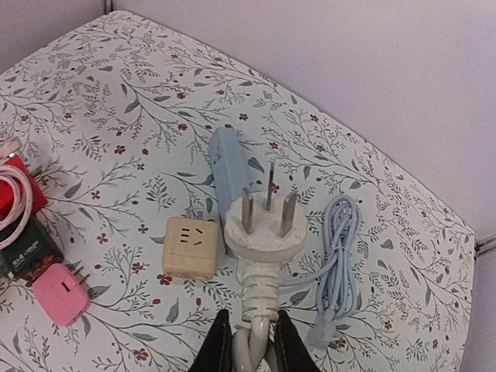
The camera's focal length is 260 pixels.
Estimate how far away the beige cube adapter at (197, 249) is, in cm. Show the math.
Real size ≈ 5.5 cm
Opposite edges: (164, 246), (217, 251)
Size in pixels = √((217 − 164)² + (251 − 246)²) = 53 px
Distance = focal length × real size / size in pixels = 260 × 5.5 / 53 = 27.0 cm
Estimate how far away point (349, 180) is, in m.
0.441
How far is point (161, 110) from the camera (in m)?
0.412
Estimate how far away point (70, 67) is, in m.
0.414
